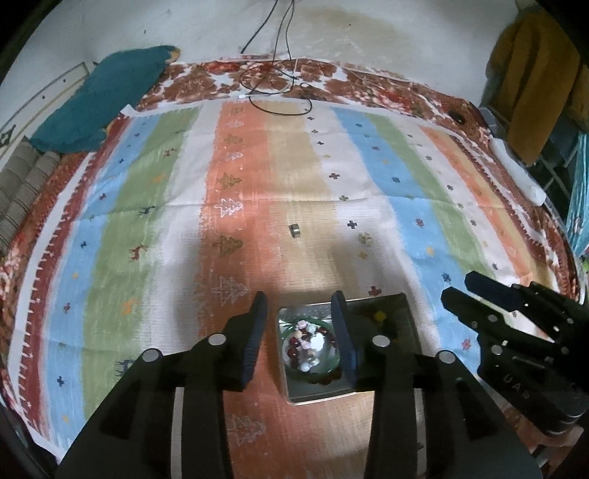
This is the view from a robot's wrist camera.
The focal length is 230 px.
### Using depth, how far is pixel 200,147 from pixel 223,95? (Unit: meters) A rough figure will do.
0.30 meters

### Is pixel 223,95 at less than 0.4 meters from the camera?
No

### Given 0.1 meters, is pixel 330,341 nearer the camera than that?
No

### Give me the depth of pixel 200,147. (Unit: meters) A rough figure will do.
0.41 meters

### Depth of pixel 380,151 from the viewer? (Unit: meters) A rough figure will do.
0.49 meters

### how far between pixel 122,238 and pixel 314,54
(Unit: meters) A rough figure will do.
0.97 meters

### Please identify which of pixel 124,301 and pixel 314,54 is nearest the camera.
Pixel 124,301

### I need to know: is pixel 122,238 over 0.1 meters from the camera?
Yes

